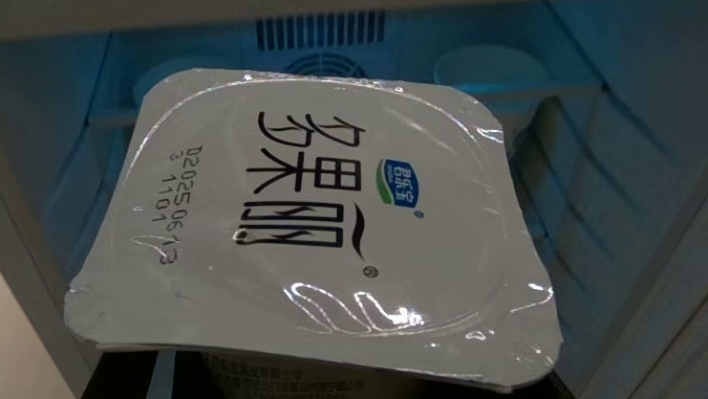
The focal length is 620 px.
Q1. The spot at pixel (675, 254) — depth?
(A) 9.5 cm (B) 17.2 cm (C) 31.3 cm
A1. C

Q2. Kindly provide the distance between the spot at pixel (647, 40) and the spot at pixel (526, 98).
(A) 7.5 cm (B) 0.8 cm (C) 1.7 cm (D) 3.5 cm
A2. A

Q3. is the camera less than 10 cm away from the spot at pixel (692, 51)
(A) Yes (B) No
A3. B

